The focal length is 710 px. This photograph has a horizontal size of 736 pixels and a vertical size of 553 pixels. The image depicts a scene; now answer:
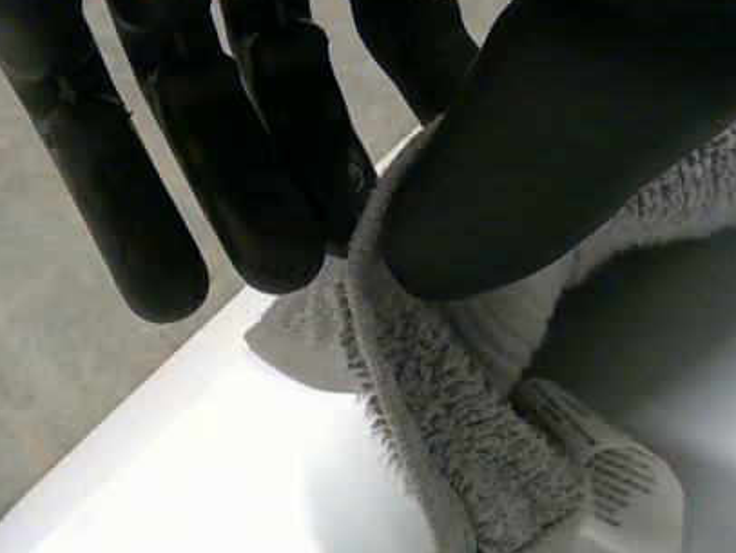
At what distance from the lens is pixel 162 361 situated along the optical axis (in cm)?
61.1

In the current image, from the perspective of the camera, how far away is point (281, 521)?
0.960 ft

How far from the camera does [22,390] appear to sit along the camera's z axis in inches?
22.88

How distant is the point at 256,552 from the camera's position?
11.33 inches

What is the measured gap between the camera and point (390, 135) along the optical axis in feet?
2.129

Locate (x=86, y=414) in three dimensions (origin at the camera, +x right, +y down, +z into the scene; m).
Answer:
(-0.239, 0.117, 0.598)

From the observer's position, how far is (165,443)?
45.6 cm

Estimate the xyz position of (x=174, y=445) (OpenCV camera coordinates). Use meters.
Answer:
(-0.121, 0.106, 0.443)

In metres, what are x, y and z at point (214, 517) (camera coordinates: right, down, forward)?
(-0.073, 0.115, 0.333)

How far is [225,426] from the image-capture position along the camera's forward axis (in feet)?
1.346

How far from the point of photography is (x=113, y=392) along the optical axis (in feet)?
1.977

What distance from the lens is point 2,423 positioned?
58.0 centimetres
